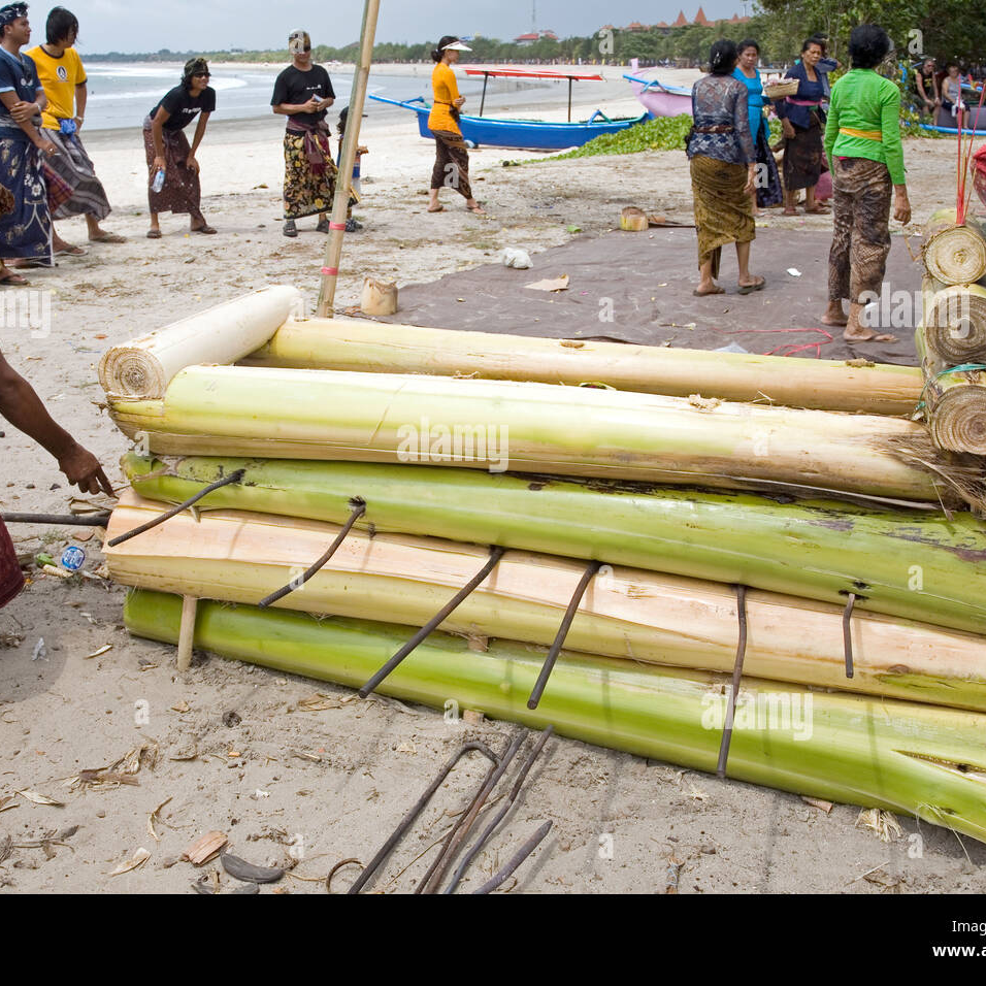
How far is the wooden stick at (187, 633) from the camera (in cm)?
353.7
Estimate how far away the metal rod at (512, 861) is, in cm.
254.9
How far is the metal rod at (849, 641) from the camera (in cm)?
266.8
